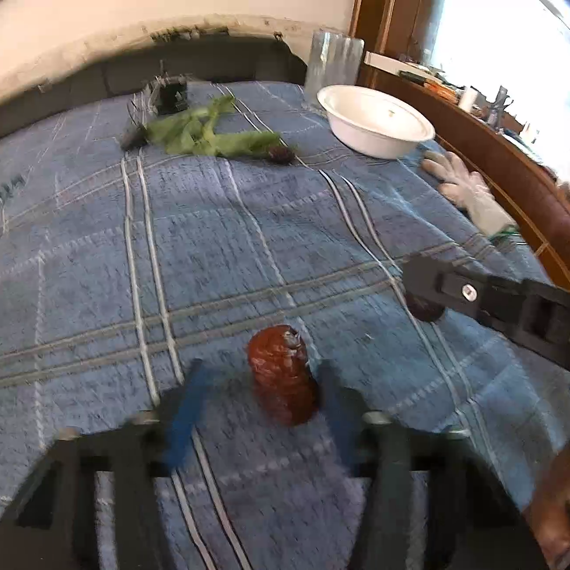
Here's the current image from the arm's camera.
What does the wrinkled red date near x=285, y=386 measure across?
A: 0.5 inches B: 1.9 inches C: 0.2 inches D: 0.9 inches
D
Find the depth of the wrinkled red date near x=285, y=386.
A: 1.5 inches B: 4.1 inches C: 0.9 inches D: 2.5 inches
B
